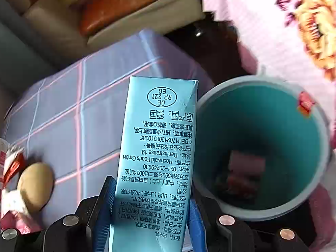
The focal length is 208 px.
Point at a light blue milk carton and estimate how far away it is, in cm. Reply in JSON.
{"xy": [152, 182], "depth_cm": 10.5}
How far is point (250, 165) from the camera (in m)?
0.428
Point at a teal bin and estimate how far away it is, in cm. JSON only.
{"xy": [263, 145], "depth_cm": 44.2}
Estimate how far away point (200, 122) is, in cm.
35.0
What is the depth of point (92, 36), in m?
0.996
